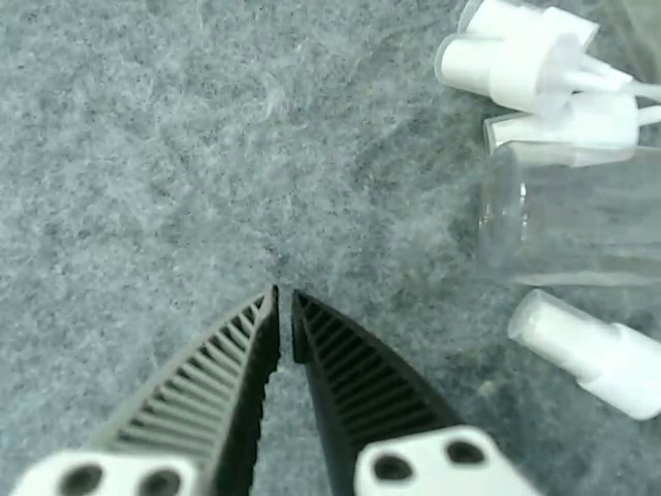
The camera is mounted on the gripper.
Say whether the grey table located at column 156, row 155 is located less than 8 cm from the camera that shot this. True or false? False
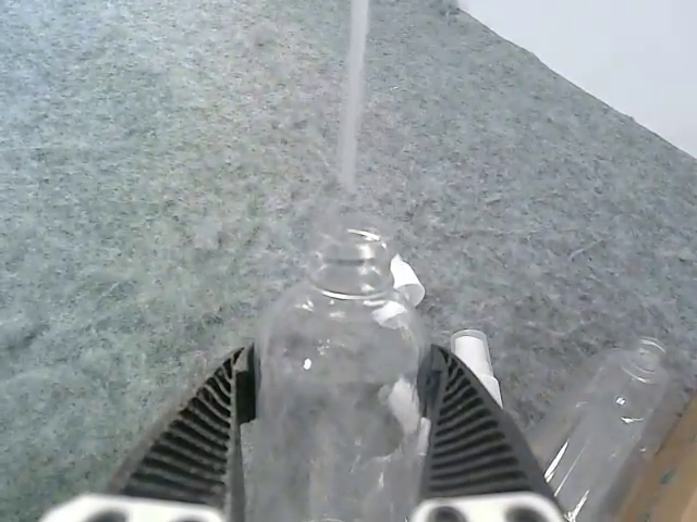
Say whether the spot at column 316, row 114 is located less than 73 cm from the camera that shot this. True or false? True
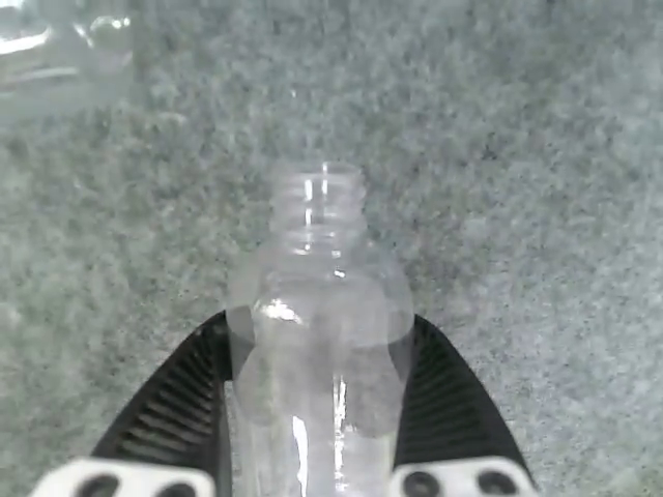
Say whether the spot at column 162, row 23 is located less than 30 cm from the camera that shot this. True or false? True
